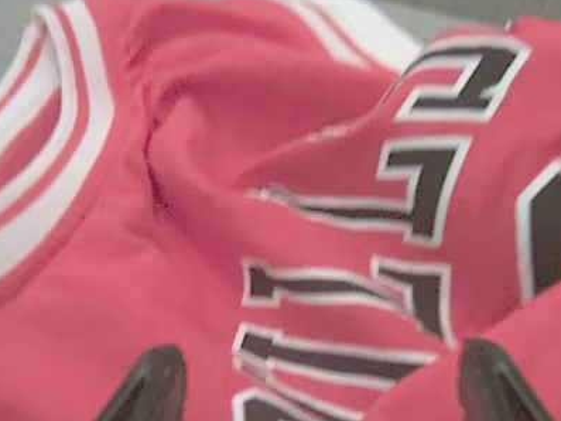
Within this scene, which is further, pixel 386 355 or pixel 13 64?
pixel 13 64

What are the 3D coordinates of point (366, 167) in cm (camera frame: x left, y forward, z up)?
(-2.1, 17.3, 1.0)

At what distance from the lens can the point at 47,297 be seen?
163mm

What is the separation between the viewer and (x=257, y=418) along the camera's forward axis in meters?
0.13

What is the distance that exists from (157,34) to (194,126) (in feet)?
0.20

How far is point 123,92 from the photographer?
0.23m

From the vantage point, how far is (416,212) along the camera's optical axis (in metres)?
0.17

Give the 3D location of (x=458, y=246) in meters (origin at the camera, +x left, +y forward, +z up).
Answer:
(-0.042, 0.163, -0.008)

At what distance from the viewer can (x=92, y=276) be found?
0.541 ft

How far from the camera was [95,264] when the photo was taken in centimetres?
16.7

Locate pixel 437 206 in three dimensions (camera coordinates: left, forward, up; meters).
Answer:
(-0.037, 0.163, 0.001)

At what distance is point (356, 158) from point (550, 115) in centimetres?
4.6

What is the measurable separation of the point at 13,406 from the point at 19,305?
0.03m

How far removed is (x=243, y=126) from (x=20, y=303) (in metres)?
0.08

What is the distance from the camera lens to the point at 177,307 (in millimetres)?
163

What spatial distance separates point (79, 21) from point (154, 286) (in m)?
0.12

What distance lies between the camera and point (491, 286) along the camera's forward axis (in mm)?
161

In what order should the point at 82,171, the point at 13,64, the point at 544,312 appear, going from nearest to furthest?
the point at 544,312
the point at 82,171
the point at 13,64

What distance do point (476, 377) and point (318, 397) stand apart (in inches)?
2.29

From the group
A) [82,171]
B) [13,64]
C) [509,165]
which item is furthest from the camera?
[13,64]

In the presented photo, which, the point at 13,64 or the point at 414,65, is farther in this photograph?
the point at 13,64

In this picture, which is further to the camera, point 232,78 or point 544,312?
point 232,78

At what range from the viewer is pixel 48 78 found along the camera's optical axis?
0.24 metres
